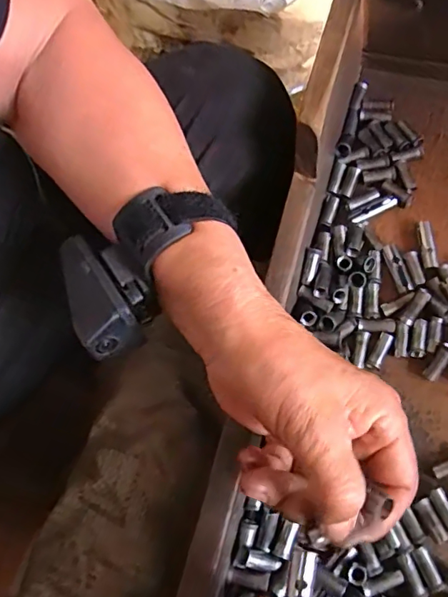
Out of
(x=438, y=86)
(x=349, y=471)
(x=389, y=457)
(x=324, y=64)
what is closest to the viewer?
(x=349, y=471)

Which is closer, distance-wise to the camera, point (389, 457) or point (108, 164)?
point (389, 457)

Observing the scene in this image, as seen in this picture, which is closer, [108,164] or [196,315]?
[196,315]

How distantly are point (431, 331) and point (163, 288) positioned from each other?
178 mm

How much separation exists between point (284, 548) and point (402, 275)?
19.2 centimetres

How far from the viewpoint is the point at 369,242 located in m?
0.350

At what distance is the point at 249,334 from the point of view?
0.737 feet

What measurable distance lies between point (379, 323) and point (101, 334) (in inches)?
7.00

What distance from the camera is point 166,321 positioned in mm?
374

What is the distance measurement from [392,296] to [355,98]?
17.6 centimetres

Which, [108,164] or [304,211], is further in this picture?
[304,211]

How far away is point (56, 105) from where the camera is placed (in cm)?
30.0

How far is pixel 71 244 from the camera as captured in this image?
0.303 metres

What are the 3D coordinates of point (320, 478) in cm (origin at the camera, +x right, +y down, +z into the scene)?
(4.0, 7.2, 19.6)

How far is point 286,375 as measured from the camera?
0.697 ft

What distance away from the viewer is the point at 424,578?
27.5 centimetres

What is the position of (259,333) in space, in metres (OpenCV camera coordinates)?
(0.018, 0.016, 0.225)

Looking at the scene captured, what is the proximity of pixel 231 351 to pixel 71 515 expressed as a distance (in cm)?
20.0

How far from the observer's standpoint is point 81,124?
29.2 cm

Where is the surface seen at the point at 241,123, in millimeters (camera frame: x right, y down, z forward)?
(15, -120, 348)

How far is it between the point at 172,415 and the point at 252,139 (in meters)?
0.198

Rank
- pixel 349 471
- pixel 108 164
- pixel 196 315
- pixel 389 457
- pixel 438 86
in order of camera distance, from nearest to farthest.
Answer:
1. pixel 349 471
2. pixel 389 457
3. pixel 196 315
4. pixel 108 164
5. pixel 438 86

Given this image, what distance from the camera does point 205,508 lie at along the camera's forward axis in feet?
0.901
